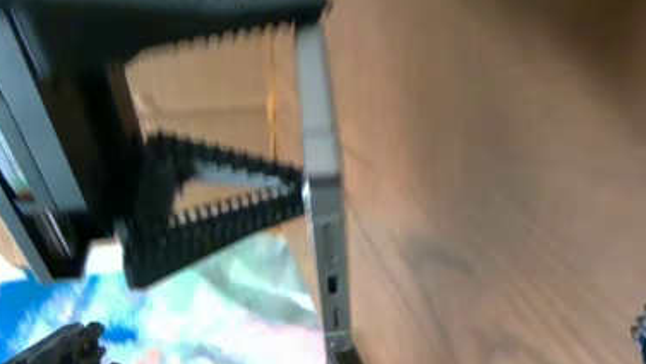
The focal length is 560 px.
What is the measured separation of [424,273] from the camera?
35.2 centimetres

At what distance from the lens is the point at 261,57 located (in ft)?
2.604

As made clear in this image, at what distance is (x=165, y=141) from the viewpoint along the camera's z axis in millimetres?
231

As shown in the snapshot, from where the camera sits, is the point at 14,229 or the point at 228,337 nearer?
the point at 14,229

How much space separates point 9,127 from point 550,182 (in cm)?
18.4

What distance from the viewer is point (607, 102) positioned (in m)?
0.179

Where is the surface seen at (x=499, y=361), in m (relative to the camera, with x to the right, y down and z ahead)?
(0.087, 0.087, 0.272)

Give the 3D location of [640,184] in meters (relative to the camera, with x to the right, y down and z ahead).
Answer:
(0.100, 0.001, 0.170)

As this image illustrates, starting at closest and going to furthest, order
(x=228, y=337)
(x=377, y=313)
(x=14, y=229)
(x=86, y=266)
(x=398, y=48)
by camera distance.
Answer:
(x=14, y=229) < (x=86, y=266) < (x=398, y=48) < (x=377, y=313) < (x=228, y=337)

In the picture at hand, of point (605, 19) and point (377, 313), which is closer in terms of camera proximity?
point (605, 19)

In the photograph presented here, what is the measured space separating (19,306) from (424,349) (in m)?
0.734

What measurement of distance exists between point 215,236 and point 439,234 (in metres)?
0.162

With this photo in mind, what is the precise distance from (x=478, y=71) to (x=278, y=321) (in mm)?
840

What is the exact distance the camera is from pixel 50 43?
128mm

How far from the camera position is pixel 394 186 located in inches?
15.02

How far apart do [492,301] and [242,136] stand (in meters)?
0.614

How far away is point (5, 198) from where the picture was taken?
0.502 ft

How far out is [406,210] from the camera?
0.365 metres

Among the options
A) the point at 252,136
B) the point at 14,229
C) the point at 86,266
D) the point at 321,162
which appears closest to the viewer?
the point at 321,162

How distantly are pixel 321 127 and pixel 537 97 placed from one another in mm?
122

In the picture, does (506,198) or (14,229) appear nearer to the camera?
(14,229)

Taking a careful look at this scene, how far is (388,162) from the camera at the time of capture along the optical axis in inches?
15.40

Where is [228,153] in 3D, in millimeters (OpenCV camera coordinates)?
(-37, -12, 225)
